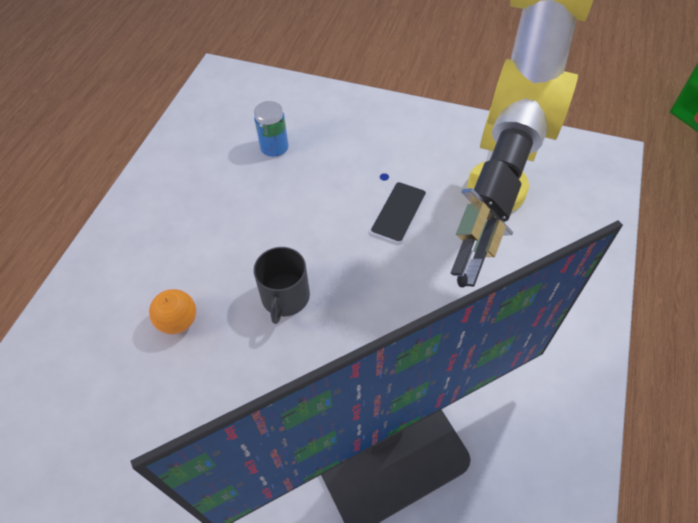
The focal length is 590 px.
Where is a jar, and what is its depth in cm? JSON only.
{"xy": [271, 128], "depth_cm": 120.8}
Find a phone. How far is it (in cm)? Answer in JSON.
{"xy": [398, 213], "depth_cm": 118.2}
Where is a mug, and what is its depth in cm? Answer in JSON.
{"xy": [282, 275], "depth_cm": 111.0}
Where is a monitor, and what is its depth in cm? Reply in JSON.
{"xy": [376, 404], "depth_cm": 69.8}
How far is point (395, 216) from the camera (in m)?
1.178
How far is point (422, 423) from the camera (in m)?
0.943
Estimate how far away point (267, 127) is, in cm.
120.5
